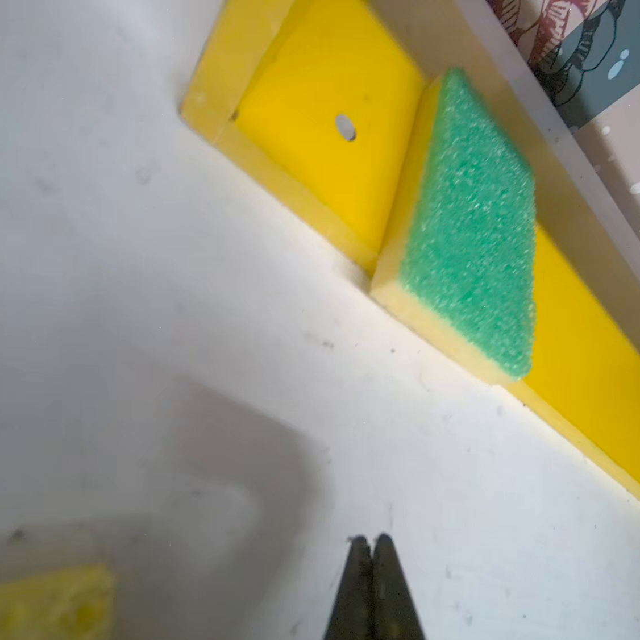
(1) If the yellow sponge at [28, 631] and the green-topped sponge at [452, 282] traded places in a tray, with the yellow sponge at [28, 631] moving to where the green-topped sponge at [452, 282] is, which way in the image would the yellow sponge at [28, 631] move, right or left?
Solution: right
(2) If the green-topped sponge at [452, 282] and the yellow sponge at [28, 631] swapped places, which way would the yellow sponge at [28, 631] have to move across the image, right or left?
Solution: right
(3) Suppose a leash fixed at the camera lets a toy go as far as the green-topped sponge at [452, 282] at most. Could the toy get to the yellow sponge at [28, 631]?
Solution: yes
